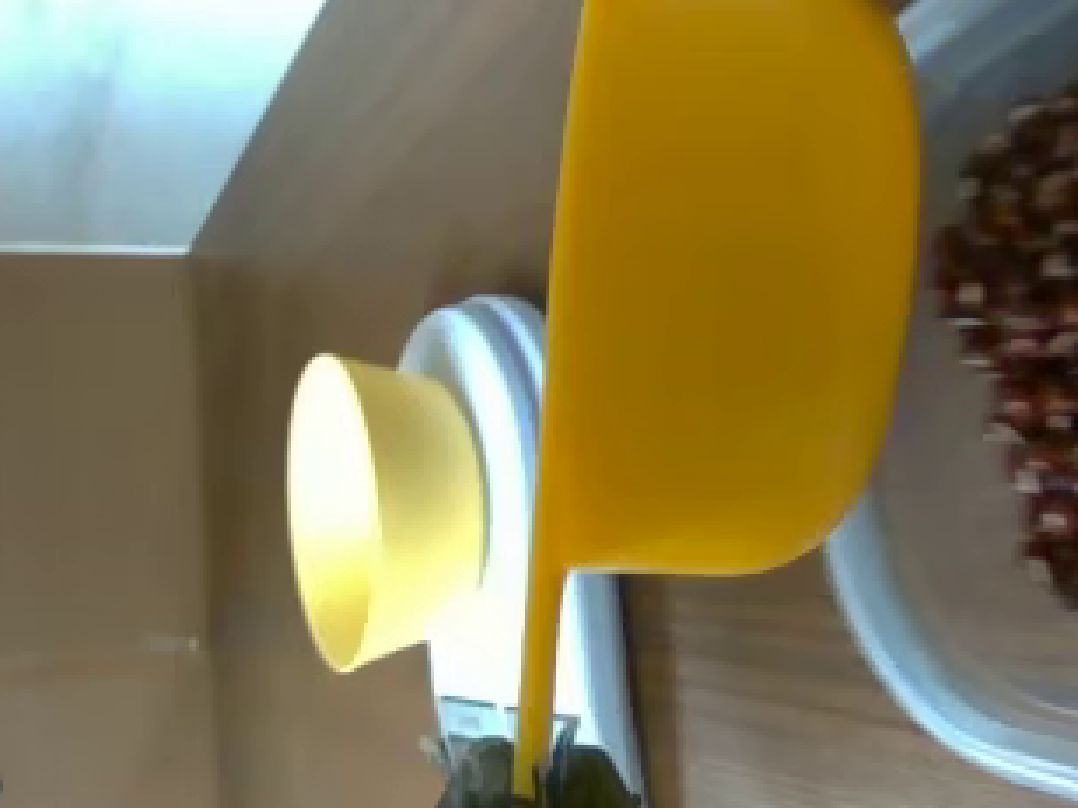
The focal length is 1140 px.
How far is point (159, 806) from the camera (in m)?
1.113
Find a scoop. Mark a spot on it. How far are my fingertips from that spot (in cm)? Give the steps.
Where the fingertips would meet: at (551, 800), depth ≈ 9.5 cm
Scoop: at (740, 197), depth ≈ 9.7 cm
Forward = object depth − fingertip depth = 9.7 − 9.5 = 0.2 cm
Right of the fingertips ≈ 1.6 cm
Down from the fingertips ≈ -5.1 cm
Straight-line distance = √(forward² + right² + down²) = √(0.2² + 1.6² + (-5.1)²) = 5.3 cm
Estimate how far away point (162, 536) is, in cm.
115.8
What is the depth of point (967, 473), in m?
0.193
